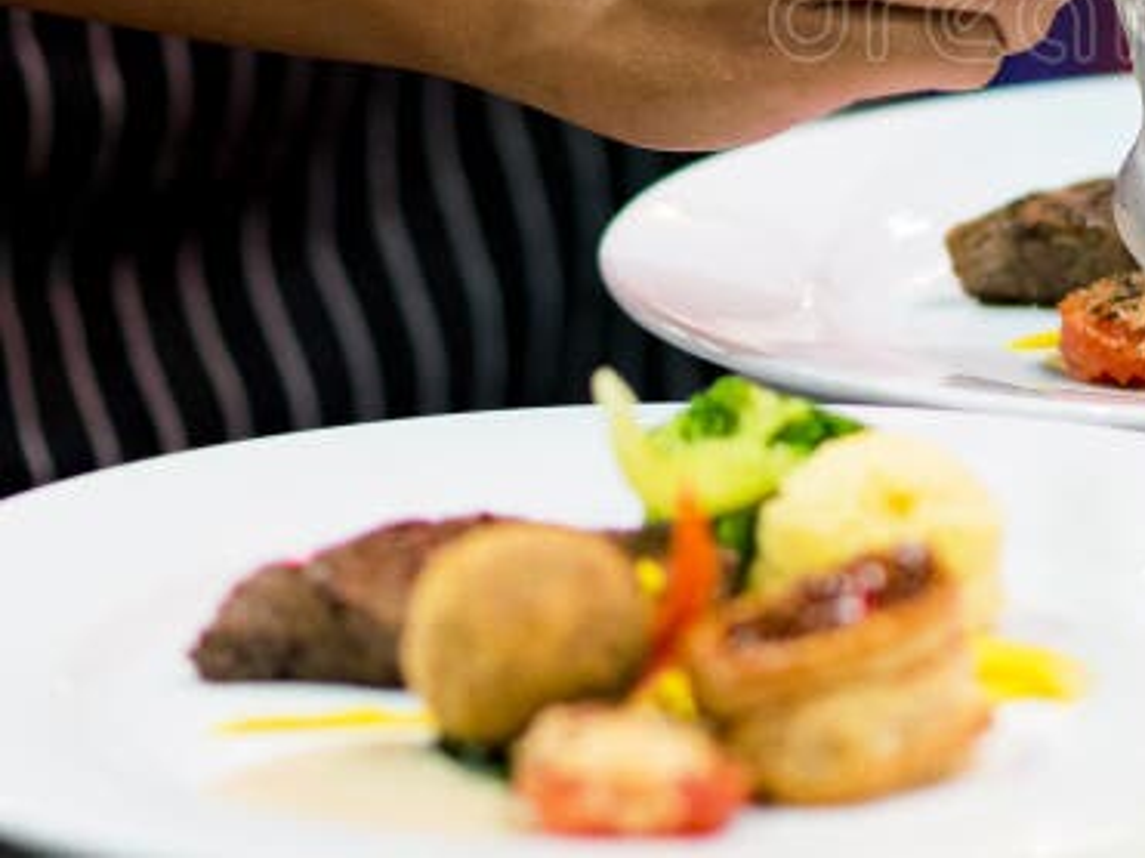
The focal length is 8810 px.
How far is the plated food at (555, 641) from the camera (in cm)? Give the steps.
Edge pixels: (187, 657), (1064, 657)
Real size ≈ 16.3 cm
Size in the image = 1064 - 187 = 877 px
Distance from the camera = focal length * real size / size in the image = 8810 * 16.3 / 877 = 163.7 cm
